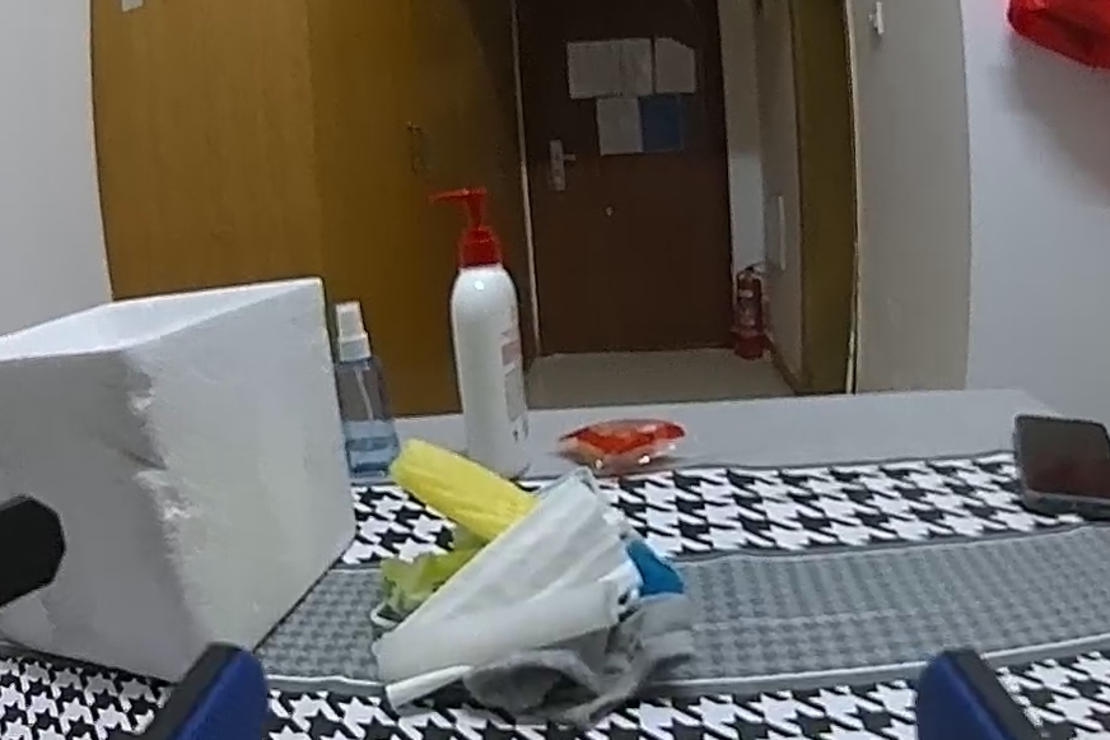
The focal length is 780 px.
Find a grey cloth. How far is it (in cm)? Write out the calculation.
Pixel: (570, 684)
Edges: (497, 710), (694, 629)
Apparent span = sqrt((694 - 497)^2 + (710 - 629)^2) = 213 px
Physical span: about 8.5 cm
Depth = focal length * physical span / apparent span = 780 * 8.5 / 213 = 31.1 cm
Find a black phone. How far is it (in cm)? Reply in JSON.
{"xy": [1072, 471], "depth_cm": 44.4}
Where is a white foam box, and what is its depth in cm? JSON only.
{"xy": [175, 426], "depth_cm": 30.0}
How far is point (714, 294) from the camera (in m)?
4.022
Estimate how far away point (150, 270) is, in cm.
156.0
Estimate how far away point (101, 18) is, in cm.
136.6
